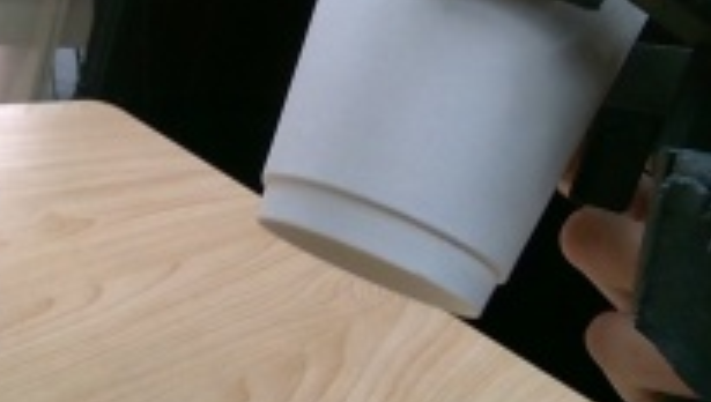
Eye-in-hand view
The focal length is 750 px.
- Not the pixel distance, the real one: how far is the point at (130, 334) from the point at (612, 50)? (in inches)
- 11.2in
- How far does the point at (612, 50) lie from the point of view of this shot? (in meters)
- 0.180m
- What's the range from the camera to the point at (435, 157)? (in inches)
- 6.6in
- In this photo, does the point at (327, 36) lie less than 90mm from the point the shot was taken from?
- no
